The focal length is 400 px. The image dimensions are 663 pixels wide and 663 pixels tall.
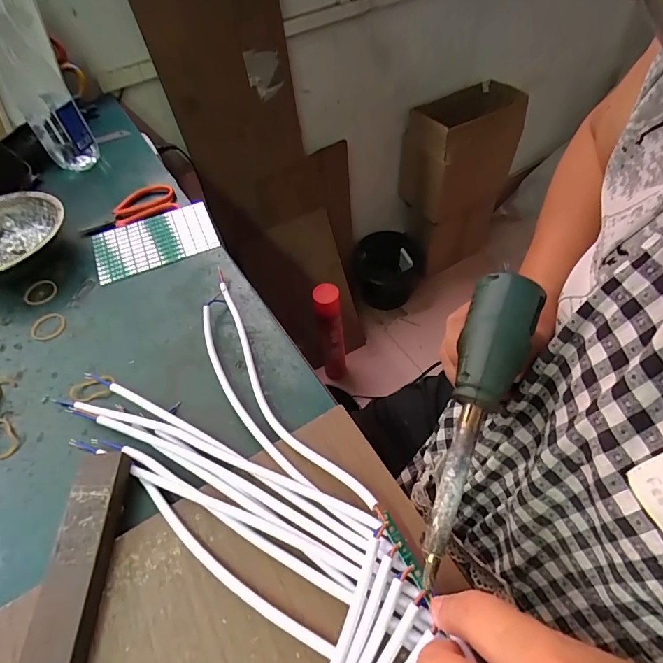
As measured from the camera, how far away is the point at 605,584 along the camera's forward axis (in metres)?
0.222

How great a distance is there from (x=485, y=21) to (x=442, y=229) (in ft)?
1.481

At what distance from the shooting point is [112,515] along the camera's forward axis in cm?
26.3

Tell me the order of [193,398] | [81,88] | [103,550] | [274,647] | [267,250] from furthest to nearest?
[267,250], [81,88], [193,398], [103,550], [274,647]

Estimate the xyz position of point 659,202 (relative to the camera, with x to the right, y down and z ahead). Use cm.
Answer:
(16.1, -6.4, 19.8)

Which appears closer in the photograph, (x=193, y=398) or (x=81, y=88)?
(x=193, y=398)

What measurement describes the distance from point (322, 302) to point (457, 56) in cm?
60.3

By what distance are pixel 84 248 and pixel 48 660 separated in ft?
1.234

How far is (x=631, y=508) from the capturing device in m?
0.189

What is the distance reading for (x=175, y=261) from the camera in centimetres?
42.8

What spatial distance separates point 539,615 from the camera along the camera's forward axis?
0.274m

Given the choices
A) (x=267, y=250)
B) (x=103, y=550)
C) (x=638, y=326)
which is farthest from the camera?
(x=267, y=250)

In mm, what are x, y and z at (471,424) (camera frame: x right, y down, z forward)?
(80, 53, 230)

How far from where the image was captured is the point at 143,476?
0.285 metres

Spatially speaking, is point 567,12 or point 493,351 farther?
point 567,12

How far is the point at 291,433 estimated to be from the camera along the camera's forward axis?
0.299 m

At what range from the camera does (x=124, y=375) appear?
345 mm

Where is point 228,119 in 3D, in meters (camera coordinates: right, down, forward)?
(-0.187, -0.384, 0.729)

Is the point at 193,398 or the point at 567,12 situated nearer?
the point at 193,398

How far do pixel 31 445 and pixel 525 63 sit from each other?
126.7 centimetres

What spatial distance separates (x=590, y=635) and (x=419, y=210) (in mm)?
957

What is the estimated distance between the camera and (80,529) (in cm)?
25.5

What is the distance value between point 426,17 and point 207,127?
43.7 centimetres
